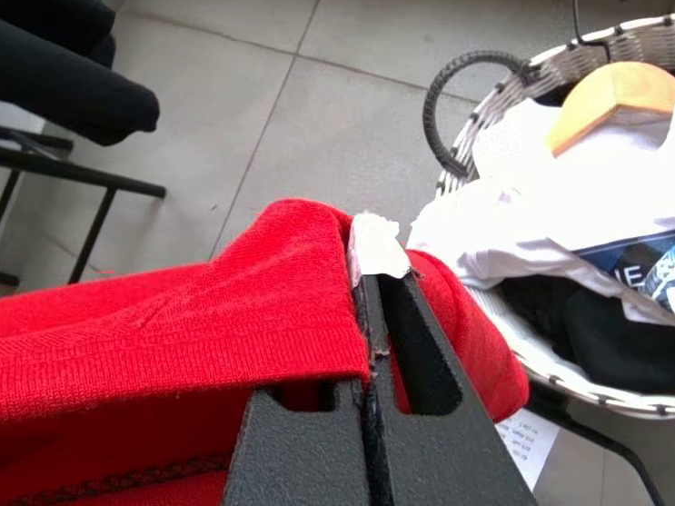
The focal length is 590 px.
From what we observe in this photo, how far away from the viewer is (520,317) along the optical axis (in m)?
0.64

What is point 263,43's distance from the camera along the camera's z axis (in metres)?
1.23

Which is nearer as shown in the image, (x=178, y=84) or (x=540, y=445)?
(x=540, y=445)

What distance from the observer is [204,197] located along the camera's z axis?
4.065ft

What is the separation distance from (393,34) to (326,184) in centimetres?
29.9

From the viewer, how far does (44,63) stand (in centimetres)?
48.3

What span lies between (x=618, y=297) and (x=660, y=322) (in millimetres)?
38

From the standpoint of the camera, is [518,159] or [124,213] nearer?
[518,159]

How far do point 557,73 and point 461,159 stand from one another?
12.8 centimetres

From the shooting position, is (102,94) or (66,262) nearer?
(102,94)

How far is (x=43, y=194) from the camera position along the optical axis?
1.52 metres

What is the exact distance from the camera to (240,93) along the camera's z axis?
4.059 ft

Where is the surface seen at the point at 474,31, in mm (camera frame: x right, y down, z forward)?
(231, -376, 1010)

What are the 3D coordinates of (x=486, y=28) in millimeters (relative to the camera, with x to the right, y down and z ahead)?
(249, -376, 1000)

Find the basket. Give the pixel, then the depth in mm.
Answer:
(662,44), 571 mm

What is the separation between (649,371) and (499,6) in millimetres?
691

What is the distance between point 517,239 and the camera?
57.8 cm

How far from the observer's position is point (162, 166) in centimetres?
131.7
